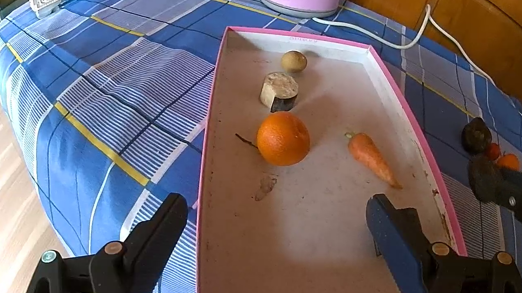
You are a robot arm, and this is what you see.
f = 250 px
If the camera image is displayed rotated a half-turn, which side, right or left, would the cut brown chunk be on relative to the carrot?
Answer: Right.
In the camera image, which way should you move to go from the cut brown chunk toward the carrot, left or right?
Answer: Right.
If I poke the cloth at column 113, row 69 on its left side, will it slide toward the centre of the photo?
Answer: Yes.
